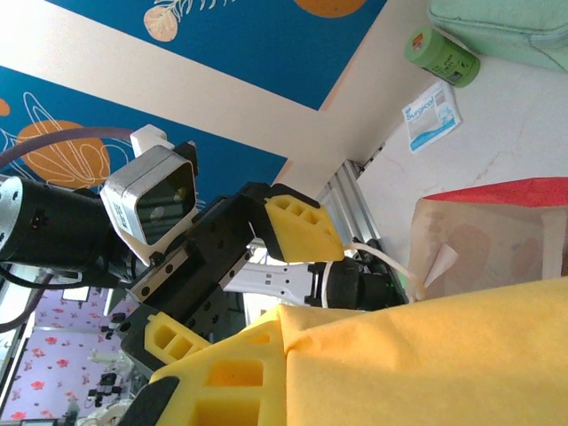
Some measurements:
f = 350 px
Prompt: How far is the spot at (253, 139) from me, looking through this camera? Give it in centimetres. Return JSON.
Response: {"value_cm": 70.2}

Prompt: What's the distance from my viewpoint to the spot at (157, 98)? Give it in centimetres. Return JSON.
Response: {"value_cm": 61.3}

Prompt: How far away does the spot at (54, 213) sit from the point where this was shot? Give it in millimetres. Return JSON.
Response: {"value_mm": 223}

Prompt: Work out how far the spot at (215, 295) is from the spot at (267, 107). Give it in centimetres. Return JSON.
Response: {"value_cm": 48.2}

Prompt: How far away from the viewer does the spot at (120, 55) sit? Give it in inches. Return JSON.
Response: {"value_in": 21.7}

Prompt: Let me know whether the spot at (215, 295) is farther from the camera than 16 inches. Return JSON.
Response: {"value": false}

